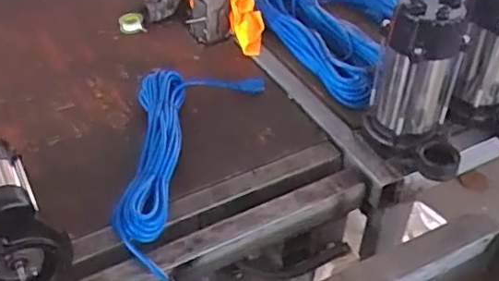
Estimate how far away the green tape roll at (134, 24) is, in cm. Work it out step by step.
Edges: (118, 23), (143, 23)
Physical size ≈ 5.3 cm
Apparent size = 143 - 118 = 25 px
Focal length ≈ 560 px
Depth = focal length · physical size / apparent size = 560 · 5.3 / 25 = 118.7 cm
